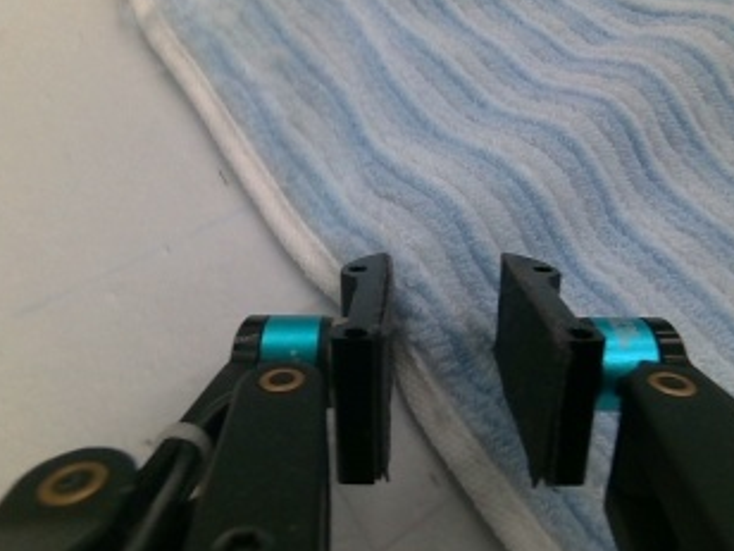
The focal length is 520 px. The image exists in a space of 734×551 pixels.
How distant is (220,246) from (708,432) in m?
0.104

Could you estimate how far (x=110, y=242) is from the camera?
0.413 ft

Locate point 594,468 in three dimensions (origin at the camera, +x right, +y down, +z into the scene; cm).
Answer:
(3.8, 3.3, 8.5)

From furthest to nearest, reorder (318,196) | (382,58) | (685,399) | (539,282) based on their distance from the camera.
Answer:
(382,58)
(318,196)
(539,282)
(685,399)

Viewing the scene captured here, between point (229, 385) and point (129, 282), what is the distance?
0.058 meters

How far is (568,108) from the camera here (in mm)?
148

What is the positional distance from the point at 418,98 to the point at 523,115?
3.1 cm

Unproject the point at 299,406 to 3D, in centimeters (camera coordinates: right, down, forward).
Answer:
(-0.8, 1.6, 6.6)

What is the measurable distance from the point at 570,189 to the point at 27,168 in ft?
0.462

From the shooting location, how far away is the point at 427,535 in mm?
94

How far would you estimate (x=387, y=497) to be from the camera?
0.319ft

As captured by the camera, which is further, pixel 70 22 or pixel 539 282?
pixel 70 22

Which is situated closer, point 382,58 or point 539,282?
point 539,282

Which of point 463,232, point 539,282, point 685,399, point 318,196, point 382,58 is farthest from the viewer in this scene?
point 382,58

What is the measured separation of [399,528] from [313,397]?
4.3cm

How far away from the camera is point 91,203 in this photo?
0.433ft

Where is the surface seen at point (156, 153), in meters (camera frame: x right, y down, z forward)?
(-0.056, -0.032, 0.140)

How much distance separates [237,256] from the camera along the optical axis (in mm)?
124

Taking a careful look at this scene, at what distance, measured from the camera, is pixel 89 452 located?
6.2cm

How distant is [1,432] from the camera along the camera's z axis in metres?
0.103

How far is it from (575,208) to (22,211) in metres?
0.136

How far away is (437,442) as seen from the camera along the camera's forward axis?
0.102 meters

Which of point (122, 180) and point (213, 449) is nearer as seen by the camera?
point (213, 449)
